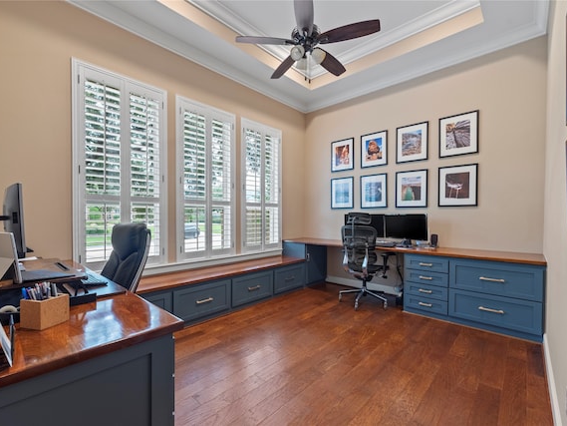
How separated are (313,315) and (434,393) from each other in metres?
1.55

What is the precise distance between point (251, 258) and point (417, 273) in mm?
2245

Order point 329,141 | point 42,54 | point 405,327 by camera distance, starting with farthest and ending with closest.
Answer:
1. point 329,141
2. point 405,327
3. point 42,54

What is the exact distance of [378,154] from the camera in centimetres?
436

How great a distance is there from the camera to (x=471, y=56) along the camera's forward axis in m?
3.57

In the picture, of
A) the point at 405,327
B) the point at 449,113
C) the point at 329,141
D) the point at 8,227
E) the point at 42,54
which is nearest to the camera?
the point at 8,227

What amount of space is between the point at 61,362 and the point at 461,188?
4.12 m

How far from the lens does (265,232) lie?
4539 millimetres

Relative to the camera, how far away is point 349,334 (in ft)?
9.36

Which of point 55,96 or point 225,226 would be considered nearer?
point 55,96

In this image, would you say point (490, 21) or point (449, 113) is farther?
point (449, 113)

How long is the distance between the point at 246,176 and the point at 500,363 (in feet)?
11.4

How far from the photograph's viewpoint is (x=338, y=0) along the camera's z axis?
3.09 meters

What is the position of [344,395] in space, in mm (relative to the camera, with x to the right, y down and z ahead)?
(409, 1238, 1918)

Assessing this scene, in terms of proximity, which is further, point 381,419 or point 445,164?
point 445,164

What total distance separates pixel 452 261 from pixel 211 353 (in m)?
2.69

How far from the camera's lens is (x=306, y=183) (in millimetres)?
5318

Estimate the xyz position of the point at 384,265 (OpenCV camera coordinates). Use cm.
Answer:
(133, 70, 377)

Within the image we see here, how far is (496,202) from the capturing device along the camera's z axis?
341 cm

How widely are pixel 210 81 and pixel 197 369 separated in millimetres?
3389

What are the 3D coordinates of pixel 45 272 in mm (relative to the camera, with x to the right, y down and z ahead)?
(-1282, 322, 1456)

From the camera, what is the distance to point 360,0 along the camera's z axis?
3098 mm

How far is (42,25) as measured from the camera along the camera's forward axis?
2404 millimetres
